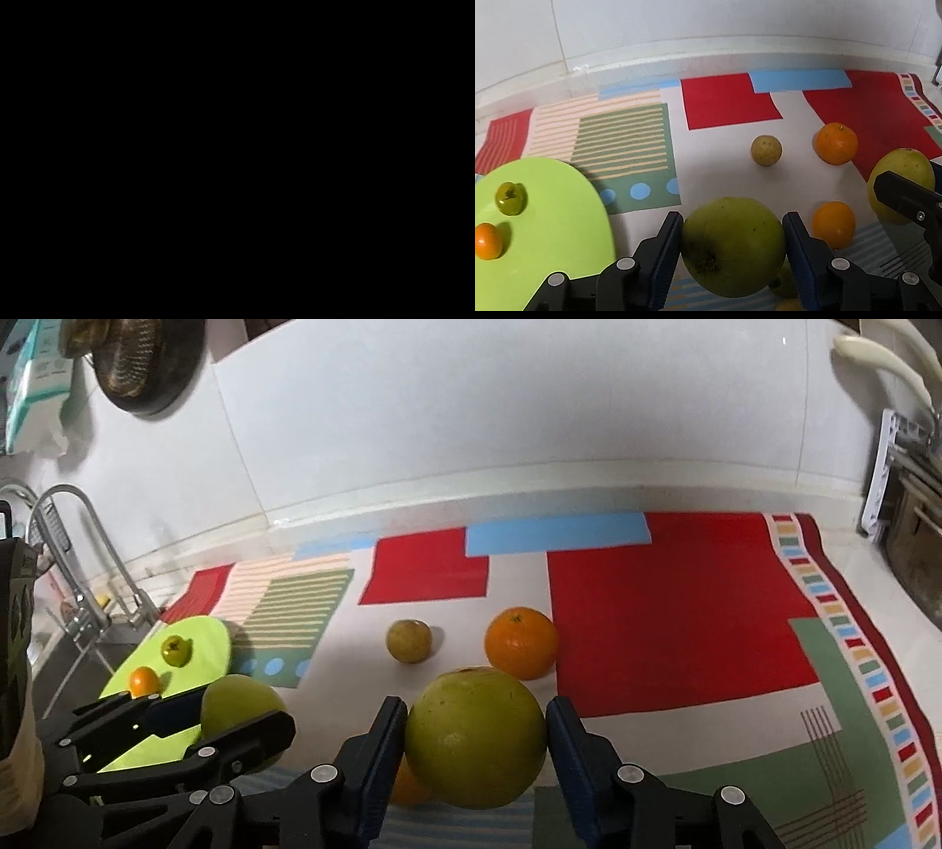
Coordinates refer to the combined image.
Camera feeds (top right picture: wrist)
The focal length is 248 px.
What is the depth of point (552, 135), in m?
0.230
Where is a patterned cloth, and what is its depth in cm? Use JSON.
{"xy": [719, 159], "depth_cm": 22.7}
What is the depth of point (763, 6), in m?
0.272
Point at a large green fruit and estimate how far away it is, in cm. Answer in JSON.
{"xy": [733, 245], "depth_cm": 9.3}
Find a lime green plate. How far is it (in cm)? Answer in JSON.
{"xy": [534, 267], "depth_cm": 12.8}
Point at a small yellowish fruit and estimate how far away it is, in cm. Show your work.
Position in the image: (767, 151)
Endpoints: (750, 151), (782, 151)
Size in pixels = 782 − 750 = 32 px
True size ≈ 2.8 cm
Depth = focal length × true size ÷ size in pixels = 248 × 2.8 ÷ 32 = 21.7 cm
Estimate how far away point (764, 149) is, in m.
0.211
